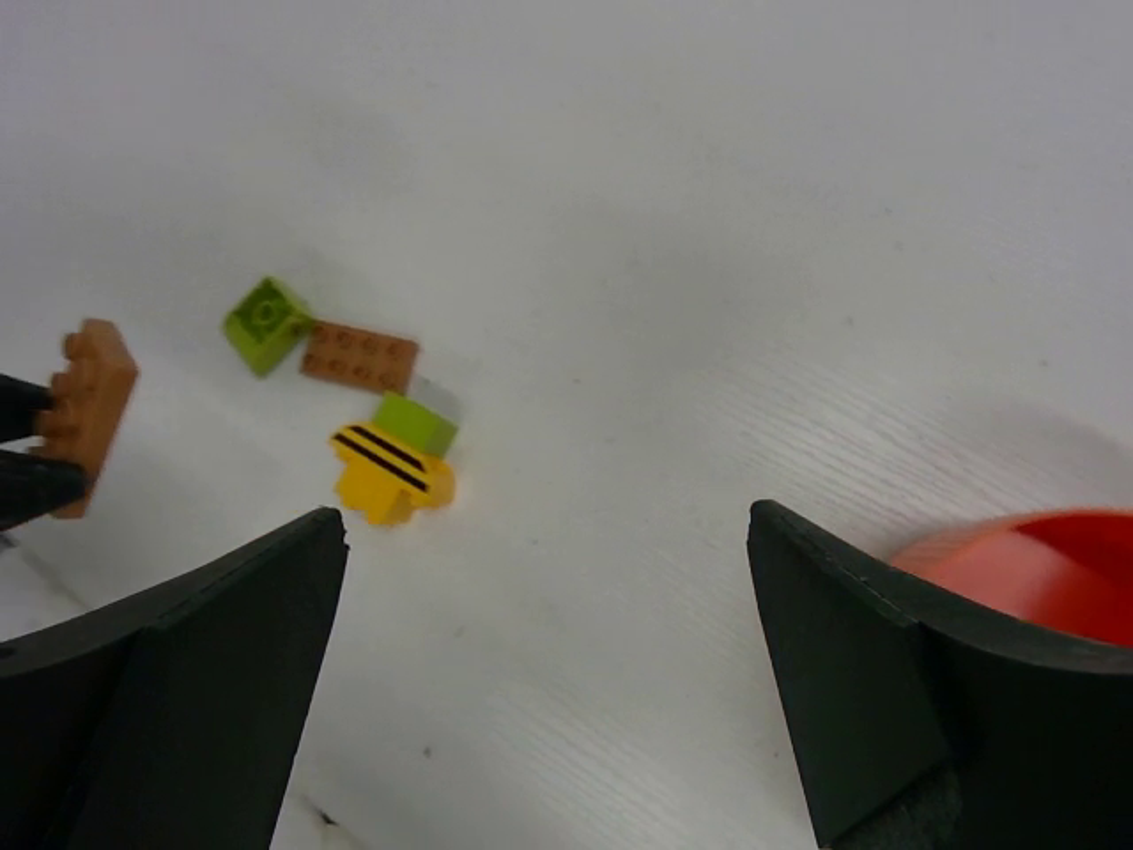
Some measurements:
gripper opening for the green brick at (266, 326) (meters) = 0.045
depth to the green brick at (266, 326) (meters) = 0.383
